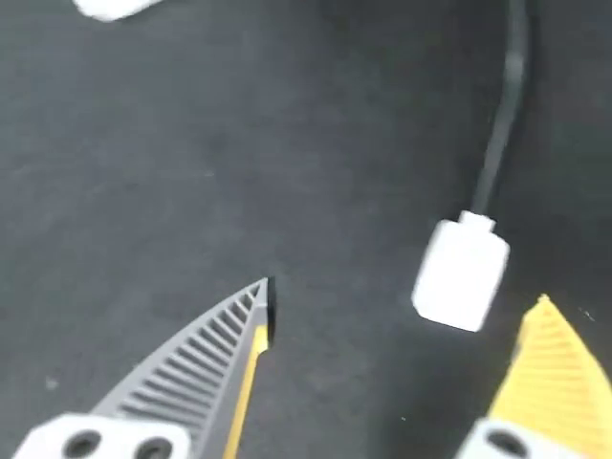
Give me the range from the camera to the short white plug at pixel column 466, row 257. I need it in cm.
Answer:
20.7 centimeters
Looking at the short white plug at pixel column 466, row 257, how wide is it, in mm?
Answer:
37 millimeters
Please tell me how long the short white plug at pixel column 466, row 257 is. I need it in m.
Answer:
0.055 meters
